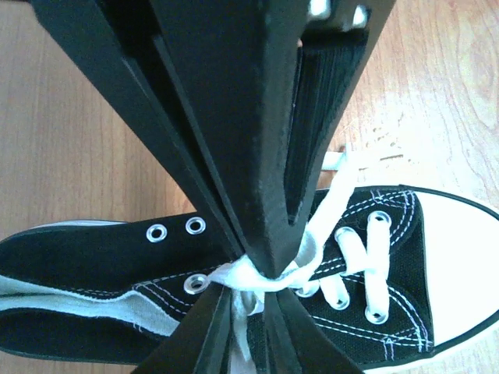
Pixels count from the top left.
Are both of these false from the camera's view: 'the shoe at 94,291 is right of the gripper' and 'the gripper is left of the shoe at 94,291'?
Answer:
yes
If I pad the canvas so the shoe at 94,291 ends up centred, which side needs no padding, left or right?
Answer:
right
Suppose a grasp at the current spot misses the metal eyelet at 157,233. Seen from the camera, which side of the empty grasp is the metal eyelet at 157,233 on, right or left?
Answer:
left
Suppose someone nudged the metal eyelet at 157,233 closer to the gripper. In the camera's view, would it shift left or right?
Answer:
right
